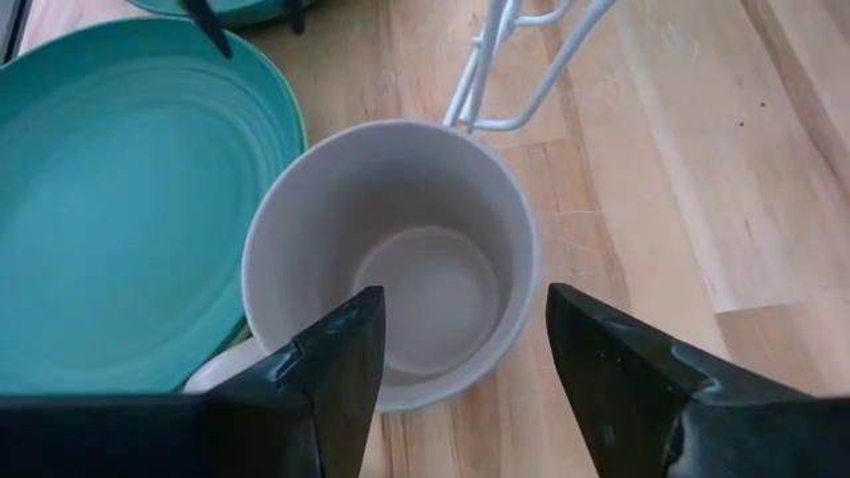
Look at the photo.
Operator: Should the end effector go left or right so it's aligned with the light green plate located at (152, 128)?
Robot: Left
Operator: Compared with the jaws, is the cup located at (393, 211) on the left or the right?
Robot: Left
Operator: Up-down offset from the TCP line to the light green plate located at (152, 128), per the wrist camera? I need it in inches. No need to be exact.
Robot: Up 1 inch
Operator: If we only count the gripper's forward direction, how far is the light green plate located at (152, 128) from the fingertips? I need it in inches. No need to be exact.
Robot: Approximately 8 inches
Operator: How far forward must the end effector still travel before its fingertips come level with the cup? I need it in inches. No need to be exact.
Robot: Approximately 4 inches
